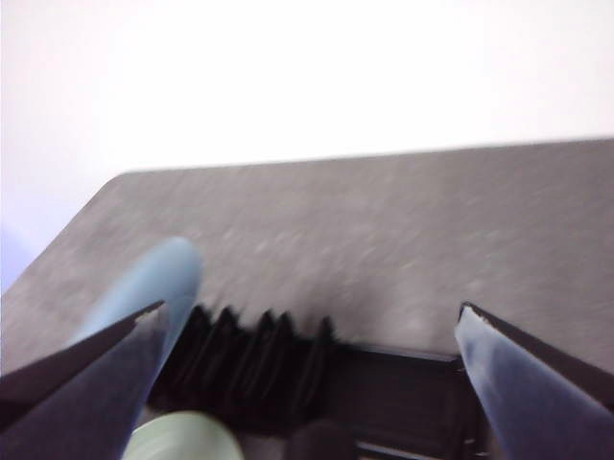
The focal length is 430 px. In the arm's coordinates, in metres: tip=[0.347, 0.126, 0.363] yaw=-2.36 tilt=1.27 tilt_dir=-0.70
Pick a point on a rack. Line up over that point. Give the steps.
Rack: at (288, 364)
Where the gripper would land: below the image
Gap right in the image: about -0.116 m
Gap up in the image: about 0.204 m
Image right, in the arm's axes = (cos(yaw), sin(yaw)) = (cos(-2.36), sin(-2.36)) = (-0.710, -0.704)
Image up, in the arm's axes = (-sin(yaw), cos(yaw)) = (0.704, -0.710)
Move = gap right * image right + gap up * image up = -0.116 * (-0.710, -0.704) + 0.204 * (0.704, -0.710) = (0.226, -0.063) m
New position = tip + move = (0.347, 0.126) + (0.226, -0.063) = (0.573, 0.063) m
Distance to move = sqrt(0.226^2 + (-0.063)^2) = 0.235 m
Already lined up (within 0.02 m)? 0.235 >= 0.02, so no
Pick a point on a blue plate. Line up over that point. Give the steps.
Blue plate: at (153, 278)
Where the gripper would land: below the image
Gap right in the image: about -0.209 m
Gap up in the image: about 0.213 m
Image right, in the arm's axes = (cos(yaw), sin(yaw)) = (cos(-2.36), sin(-2.36)) = (-0.710, -0.704)
Image up, in the arm's axes = (-sin(yaw), cos(yaw)) = (0.704, -0.710)
Move = gap right * image right + gap up * image up = -0.209 * (-0.710, -0.704) + 0.213 * (0.704, -0.710) = (0.298, -0.004) m
New position = tip + move = (0.347, 0.126) + (0.298, -0.004) = (0.645, 0.122) m
Distance to move = sqrt(0.298^2 + (-0.004)^2) = 0.298 m
Already lined up (within 0.02 m)? 0.298 >= 0.02, so no
